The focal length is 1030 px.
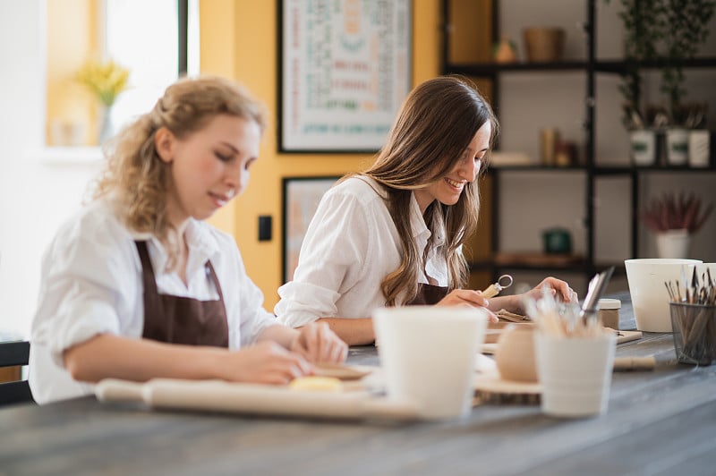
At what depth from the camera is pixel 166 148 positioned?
1.77 metres

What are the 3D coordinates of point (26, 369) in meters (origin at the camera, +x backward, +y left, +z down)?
(-4.35, 1.39, 0.56)

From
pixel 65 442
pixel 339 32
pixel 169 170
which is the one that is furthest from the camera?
pixel 339 32

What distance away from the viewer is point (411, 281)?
2.51 m

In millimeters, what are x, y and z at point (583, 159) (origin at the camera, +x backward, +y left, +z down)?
(-5023, -1097, -380)

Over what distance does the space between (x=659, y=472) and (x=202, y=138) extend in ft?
2.96

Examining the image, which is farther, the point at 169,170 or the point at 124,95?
the point at 124,95

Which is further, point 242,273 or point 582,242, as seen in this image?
point 582,242

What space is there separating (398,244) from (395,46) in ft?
7.62

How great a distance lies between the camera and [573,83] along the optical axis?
5.22 meters

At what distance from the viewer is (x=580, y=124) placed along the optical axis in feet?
17.0

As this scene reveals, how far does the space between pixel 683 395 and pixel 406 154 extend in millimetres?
1132

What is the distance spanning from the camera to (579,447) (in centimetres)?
126

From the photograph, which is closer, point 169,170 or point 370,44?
point 169,170

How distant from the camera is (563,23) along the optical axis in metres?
5.23

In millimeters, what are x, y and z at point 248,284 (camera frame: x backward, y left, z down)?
(-2035, 216, 91)

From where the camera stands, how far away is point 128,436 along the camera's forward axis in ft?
4.17

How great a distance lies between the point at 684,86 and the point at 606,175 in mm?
567

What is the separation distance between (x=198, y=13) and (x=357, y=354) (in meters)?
2.34

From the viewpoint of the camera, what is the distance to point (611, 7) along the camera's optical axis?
5.05 metres

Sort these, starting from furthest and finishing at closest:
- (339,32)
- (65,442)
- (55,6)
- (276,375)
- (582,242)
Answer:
(55,6) → (582,242) → (339,32) → (276,375) → (65,442)

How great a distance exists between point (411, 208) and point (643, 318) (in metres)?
0.63

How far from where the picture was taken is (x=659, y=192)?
5.00m
